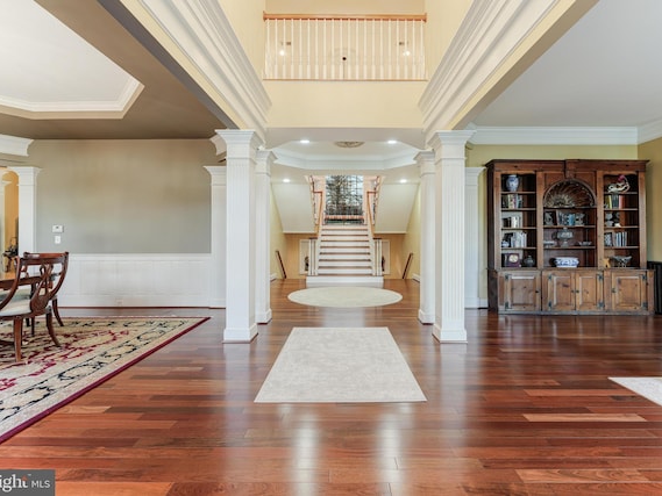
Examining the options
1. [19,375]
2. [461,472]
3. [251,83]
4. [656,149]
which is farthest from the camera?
[656,149]

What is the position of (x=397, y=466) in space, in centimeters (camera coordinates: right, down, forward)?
(35, 113, 170)

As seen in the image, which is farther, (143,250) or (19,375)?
(143,250)

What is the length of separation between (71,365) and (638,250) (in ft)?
24.9

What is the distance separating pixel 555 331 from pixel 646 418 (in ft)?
7.21

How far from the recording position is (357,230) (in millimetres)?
11202

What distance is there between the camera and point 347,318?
16.1 feet

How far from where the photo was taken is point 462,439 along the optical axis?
1904 millimetres

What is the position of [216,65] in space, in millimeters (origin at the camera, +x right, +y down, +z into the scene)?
(-970, -1569, 2921)

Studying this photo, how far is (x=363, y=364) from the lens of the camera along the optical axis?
3106 mm

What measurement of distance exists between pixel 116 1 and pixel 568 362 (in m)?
4.29

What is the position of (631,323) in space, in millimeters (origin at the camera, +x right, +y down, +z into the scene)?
(4179, 1051, 4443)

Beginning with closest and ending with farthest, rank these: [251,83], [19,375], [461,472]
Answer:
[461,472], [19,375], [251,83]

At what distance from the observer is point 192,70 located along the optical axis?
2.60 meters

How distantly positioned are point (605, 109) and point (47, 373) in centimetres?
718

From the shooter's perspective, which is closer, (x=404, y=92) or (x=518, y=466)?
(x=518, y=466)

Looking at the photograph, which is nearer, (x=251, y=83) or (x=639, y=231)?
(x=251, y=83)

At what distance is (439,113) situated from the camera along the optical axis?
3.77 m

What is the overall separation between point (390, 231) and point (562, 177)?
5.59 meters

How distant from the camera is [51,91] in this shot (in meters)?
4.36

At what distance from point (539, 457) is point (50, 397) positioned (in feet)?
10.5

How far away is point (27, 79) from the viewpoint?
4.04 meters

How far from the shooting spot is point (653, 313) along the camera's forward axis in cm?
493
